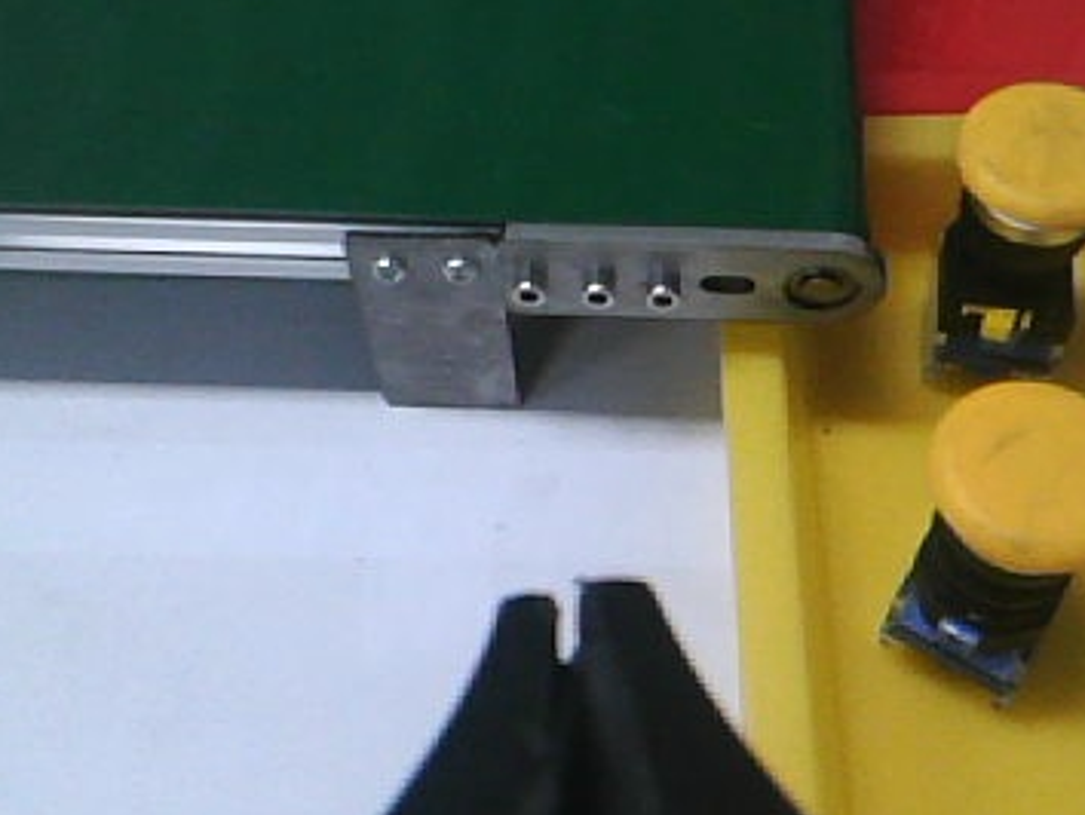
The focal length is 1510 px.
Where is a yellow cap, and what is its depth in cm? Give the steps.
Location: (1034, 476)
Edges: (1035, 384), (1035, 574)
Apparent size = 574 − 384 = 190 px
Actual size ≈ 3.6 cm
Distance from the camera = focal length × actual size / apparent size = 1510 × 3.6 / 190 = 28.6 cm
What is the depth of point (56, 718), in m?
0.33
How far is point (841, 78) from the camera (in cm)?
33.8
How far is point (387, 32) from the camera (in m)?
0.35
